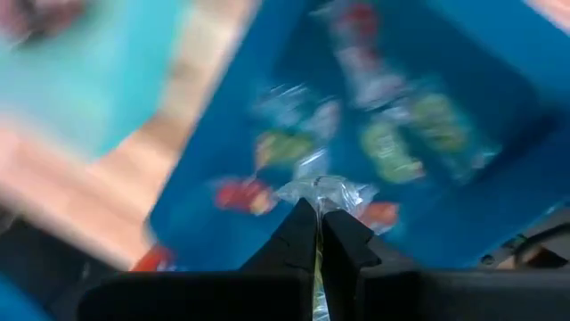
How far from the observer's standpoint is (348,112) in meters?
0.208

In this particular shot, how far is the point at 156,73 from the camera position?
0.238 meters

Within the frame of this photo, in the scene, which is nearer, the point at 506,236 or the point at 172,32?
the point at 506,236

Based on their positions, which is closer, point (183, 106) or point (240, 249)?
point (183, 106)

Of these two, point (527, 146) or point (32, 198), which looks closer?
point (527, 146)

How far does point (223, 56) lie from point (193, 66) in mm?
27

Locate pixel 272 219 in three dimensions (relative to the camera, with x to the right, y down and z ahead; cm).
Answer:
(-1.7, 5.5, 26.8)

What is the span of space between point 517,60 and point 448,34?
0.150 ft

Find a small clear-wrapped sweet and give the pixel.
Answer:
(322,193)

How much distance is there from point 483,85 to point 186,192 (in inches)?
9.22

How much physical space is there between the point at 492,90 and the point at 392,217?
0.112 m

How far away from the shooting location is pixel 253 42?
0.585 ft

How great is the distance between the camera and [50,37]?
0.803 ft

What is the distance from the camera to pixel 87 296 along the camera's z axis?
0.116 ft

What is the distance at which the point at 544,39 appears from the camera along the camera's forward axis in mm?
172

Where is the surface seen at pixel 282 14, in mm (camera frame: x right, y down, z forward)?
(-5, -97, 192)

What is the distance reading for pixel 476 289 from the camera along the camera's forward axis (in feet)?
0.116

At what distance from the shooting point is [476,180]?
200mm
